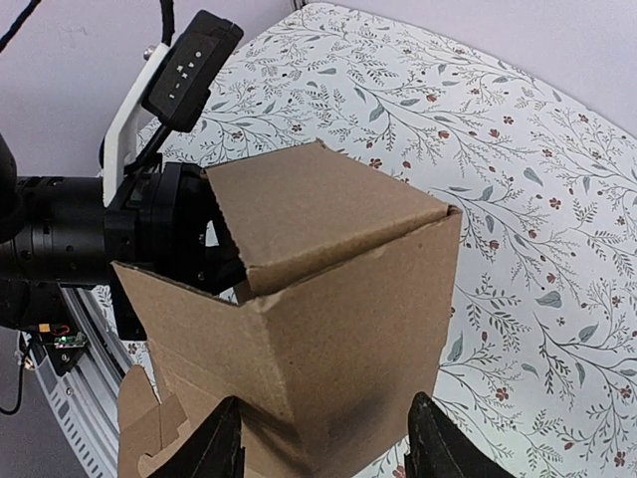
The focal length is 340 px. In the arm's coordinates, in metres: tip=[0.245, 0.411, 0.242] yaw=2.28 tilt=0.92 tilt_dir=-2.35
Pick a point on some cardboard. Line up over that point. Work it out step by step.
Cardboard: at (332, 339)
Where the gripper would land: (323, 411)
Error right in the picture ≈ 0.004 m
Error up in the picture ≈ 0.019 m
Picture right, in the arm's axes = (cos(yaw), sin(yaw)) = (cos(2.28), sin(2.28)) = (-0.651, 0.759)
Picture up, in the arm's axes = (-sin(yaw), cos(yaw)) = (-0.759, -0.651)
Move = error right × picture right + error up × picture up = 0.004 × (-0.651, 0.759) + 0.019 × (-0.759, -0.651) = (-0.017, -0.009) m
Target = tip + move = (0.245, 0.411) + (-0.017, -0.009) = (0.228, 0.402) m
Distance to move = √((-0.017)² + (-0.009)²) = 0.019 m
Already lined up (within 0.02 m)? 0.019 < 0.02, so yes
